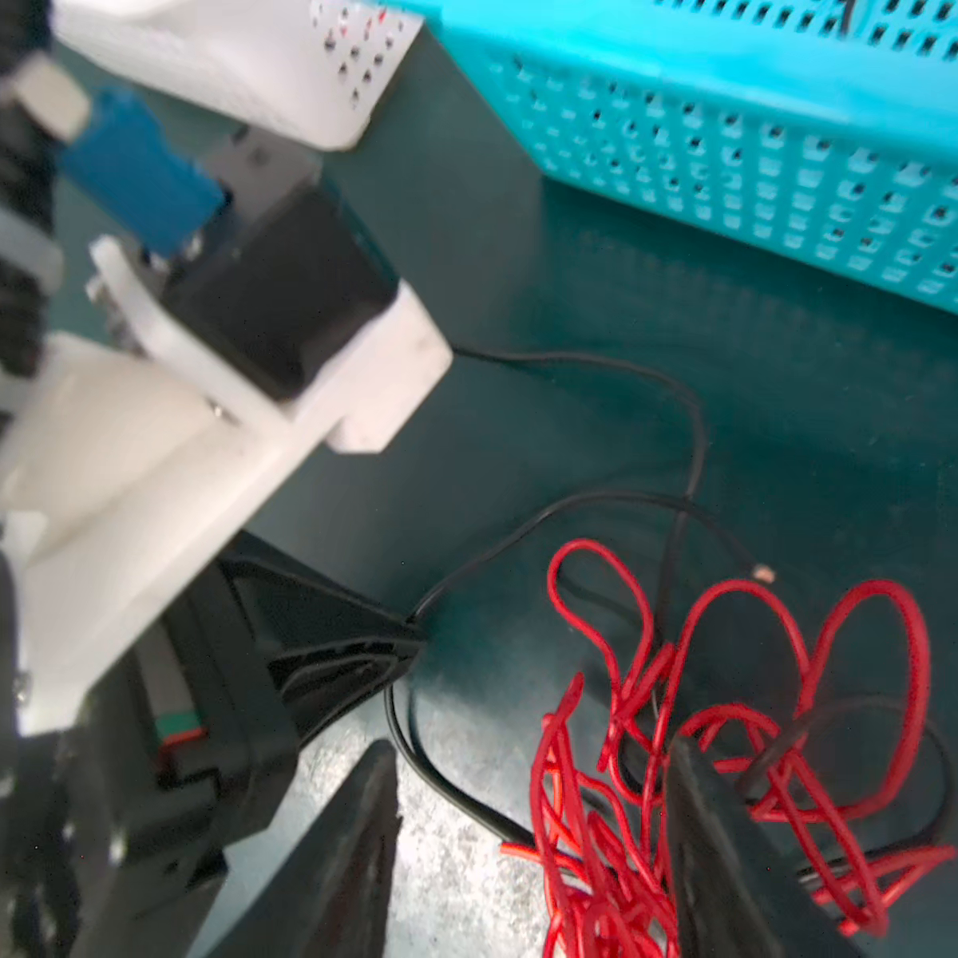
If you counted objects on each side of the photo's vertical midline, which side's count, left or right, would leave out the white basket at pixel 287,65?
right
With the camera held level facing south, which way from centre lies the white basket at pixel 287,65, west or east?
east
